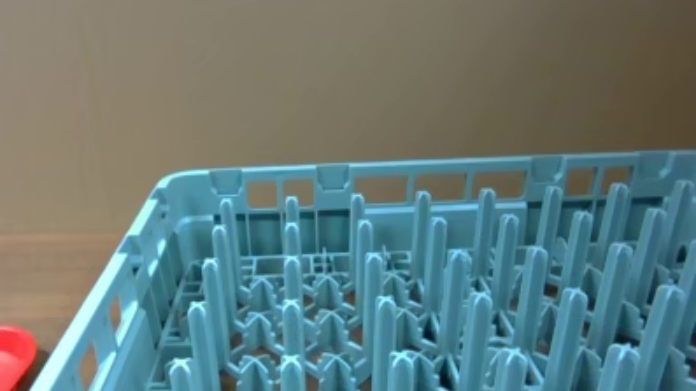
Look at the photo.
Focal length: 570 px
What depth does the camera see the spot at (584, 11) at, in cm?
58.2
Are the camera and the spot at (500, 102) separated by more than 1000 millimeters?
No.
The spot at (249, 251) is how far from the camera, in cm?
50.8
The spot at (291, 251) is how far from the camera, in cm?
48.8
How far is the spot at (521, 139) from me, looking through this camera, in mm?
623
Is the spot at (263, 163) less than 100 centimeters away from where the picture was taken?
Yes.
